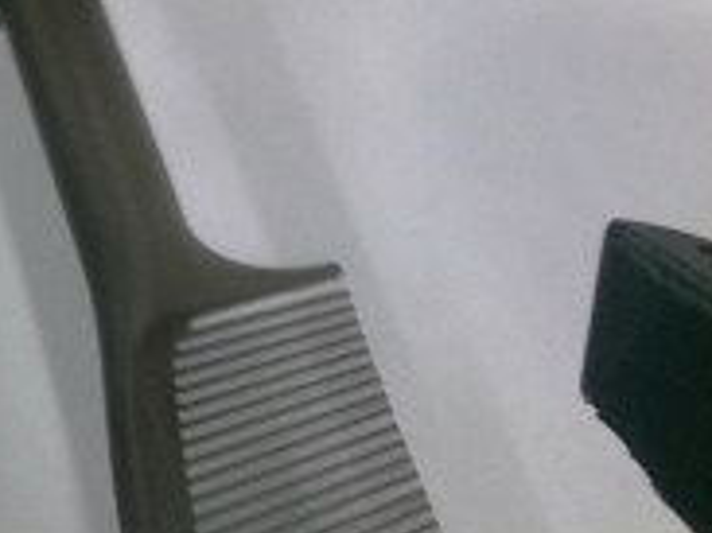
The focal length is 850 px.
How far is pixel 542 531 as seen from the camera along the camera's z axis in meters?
0.198

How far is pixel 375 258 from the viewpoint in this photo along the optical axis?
0.689 ft

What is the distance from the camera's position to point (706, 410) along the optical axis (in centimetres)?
9.0

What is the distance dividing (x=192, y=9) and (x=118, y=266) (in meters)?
0.120

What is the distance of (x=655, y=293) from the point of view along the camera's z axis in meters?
0.094

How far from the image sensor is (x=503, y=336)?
209 millimetres

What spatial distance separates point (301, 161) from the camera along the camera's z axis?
0.215 m

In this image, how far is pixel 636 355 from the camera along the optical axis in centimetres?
9.9

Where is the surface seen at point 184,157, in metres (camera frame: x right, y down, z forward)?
(-0.043, -0.028, 0.211)

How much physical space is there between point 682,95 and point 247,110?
0.365 ft

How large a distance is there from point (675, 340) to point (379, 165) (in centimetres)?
13.2

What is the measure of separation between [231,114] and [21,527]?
11.2 cm

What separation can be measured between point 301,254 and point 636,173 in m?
0.086

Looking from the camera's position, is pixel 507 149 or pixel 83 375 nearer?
pixel 83 375

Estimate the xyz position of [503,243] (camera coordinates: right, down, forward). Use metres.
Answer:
(0.034, -0.006, 0.216)

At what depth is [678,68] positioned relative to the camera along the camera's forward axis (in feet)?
0.775

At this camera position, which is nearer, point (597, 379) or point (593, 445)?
point (597, 379)

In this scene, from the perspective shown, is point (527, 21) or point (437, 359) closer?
point (437, 359)

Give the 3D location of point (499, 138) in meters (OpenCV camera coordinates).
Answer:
(0.035, -0.033, 0.224)

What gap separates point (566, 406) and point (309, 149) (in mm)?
85

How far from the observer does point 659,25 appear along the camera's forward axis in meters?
0.240

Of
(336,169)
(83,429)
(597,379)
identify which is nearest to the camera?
(597,379)

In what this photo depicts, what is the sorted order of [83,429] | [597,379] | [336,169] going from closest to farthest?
[597,379], [83,429], [336,169]
